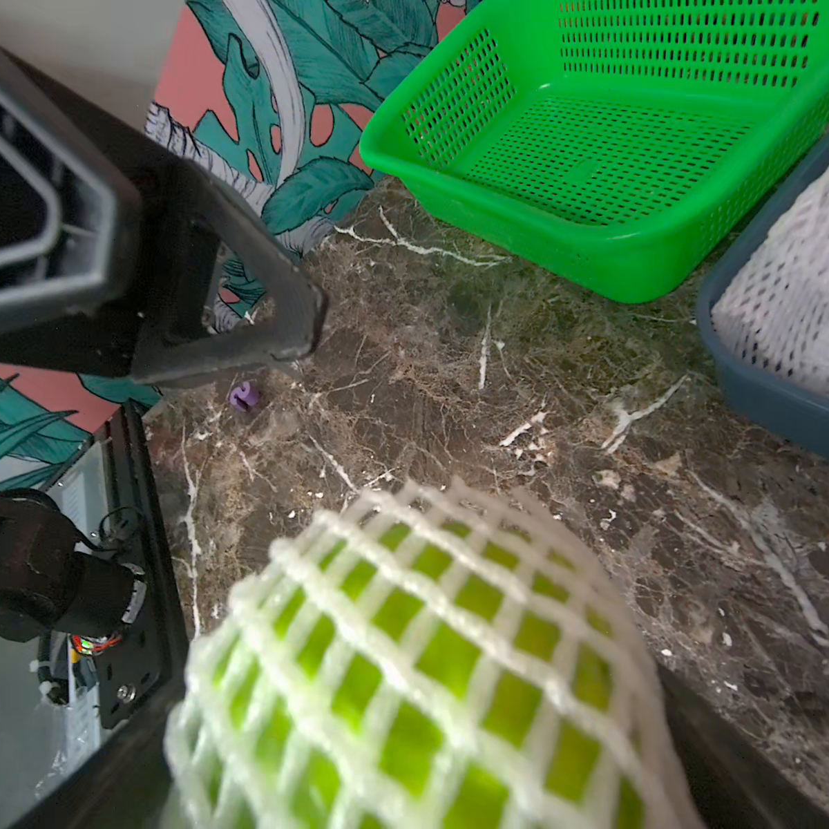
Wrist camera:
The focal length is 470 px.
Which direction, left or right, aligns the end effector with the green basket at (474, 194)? right
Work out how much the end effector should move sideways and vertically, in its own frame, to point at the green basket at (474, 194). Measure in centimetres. 4.1 to the right, 7.7 up
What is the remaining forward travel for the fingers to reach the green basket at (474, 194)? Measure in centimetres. 31.2
